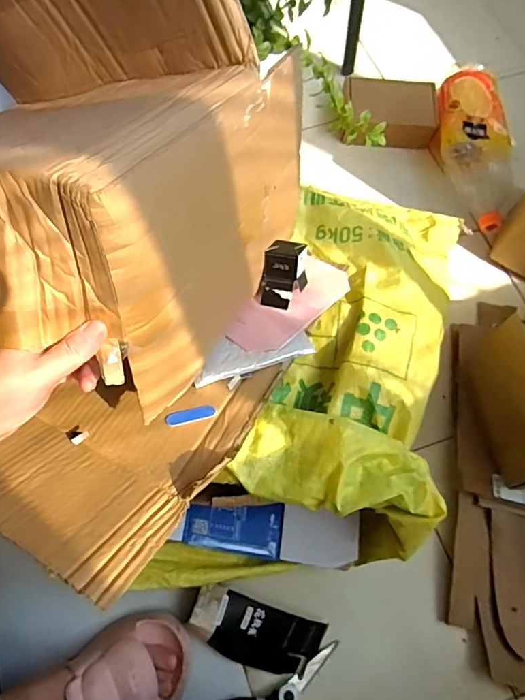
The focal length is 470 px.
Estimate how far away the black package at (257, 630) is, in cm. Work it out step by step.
Edge pixels: (191, 610), (316, 655)
True span: about 15.8 cm
Apparent span = sqrt((316 - 191)^2 + (655 - 610)^2) = 133 px
Distance = focal length * true span / apparent span = 470 * 15.8 / 133 = 55.8 cm
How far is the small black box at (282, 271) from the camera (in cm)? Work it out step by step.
Edge pixels: (282, 240), (282, 309)
True span: about 7.7 cm
Apparent span = 309 - 240 = 69 px
Distance = focal length * true span / apparent span = 470 * 7.7 / 69 = 52.4 cm
